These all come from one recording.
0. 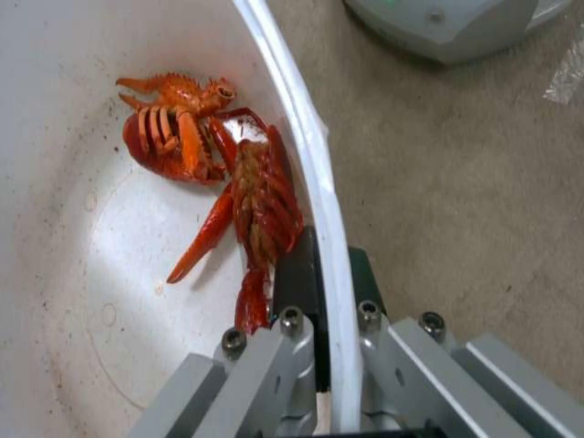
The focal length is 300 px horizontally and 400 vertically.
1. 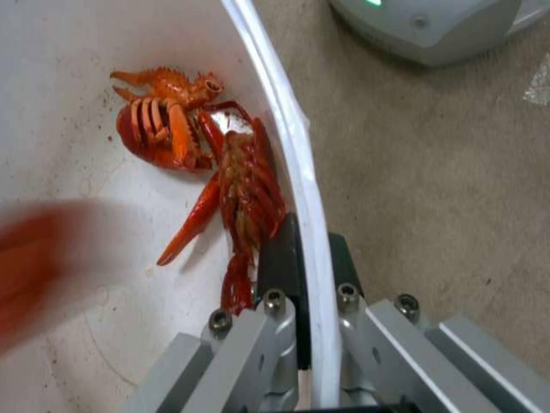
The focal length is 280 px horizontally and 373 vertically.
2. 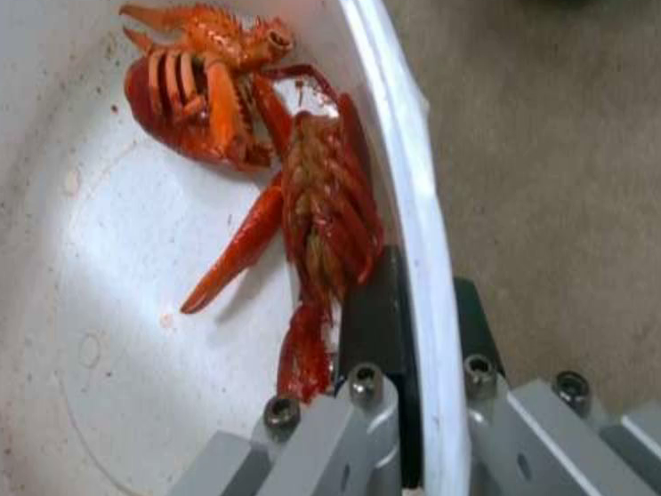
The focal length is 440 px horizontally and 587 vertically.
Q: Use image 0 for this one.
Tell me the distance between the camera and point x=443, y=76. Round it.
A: About 67cm from the camera.
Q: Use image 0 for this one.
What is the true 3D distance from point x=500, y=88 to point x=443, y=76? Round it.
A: 12cm or so.
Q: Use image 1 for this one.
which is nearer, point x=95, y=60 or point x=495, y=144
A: Point x=95, y=60, by the look of it.
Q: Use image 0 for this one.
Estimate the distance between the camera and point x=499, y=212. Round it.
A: Point x=499, y=212 sits about 63cm away.
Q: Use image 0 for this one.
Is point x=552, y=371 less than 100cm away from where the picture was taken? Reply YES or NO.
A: YES
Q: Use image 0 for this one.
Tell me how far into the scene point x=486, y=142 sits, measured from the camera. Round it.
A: Its depth is about 64cm.
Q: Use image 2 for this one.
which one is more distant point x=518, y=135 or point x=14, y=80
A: Point x=518, y=135, I'd say.
